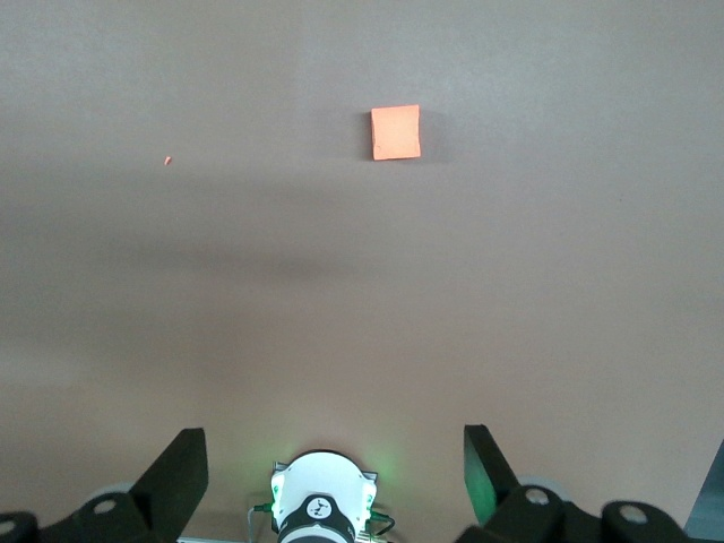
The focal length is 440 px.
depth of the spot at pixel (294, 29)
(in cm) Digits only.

56.6

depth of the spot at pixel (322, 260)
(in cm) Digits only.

66.7

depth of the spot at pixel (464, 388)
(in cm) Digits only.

73.2

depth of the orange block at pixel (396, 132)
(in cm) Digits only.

55.2

